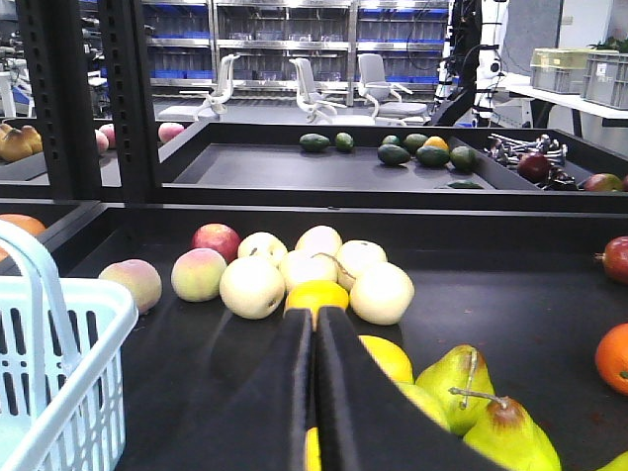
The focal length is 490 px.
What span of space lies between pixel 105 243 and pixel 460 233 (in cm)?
60.3

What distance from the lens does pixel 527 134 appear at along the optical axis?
5.285 ft

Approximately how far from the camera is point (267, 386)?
0.082m

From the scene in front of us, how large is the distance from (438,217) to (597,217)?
0.881 ft

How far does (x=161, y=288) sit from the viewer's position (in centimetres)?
73.7

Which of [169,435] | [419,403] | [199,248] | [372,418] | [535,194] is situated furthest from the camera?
[535,194]

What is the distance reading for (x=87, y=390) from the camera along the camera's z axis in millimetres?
319

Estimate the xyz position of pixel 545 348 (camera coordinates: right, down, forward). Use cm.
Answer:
(28.3, 13.9, 60.9)

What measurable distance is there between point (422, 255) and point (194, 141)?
831 mm

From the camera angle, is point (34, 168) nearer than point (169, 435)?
No

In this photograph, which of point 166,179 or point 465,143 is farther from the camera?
point 465,143

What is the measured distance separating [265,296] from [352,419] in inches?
22.36

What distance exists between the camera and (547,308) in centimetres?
70.0

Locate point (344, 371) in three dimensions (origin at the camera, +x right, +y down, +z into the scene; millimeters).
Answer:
(5, 24, 87)

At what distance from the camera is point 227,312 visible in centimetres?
68.0

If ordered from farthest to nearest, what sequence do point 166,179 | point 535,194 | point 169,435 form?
1. point 166,179
2. point 535,194
3. point 169,435

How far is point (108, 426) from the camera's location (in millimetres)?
404

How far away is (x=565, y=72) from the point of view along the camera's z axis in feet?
8.514

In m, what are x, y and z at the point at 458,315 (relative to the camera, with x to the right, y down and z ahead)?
(0.198, 0.110, 0.680)

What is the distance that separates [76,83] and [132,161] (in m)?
0.169

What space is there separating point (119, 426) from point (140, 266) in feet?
0.892

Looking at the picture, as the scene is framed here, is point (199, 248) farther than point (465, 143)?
No

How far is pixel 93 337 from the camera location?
44.5cm
